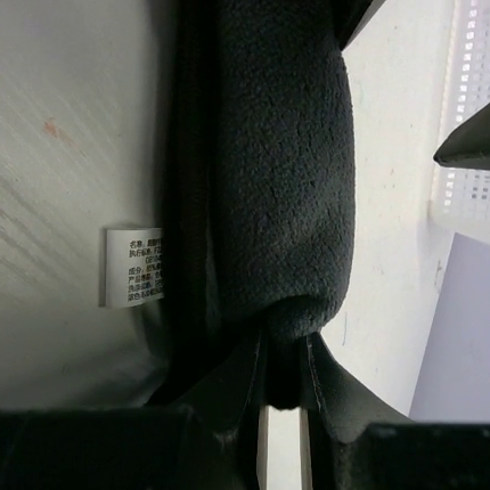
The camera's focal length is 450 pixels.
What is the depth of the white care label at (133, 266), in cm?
12.4
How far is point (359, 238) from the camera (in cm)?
30.6
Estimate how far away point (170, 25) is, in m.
0.118
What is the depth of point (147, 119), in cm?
11.8
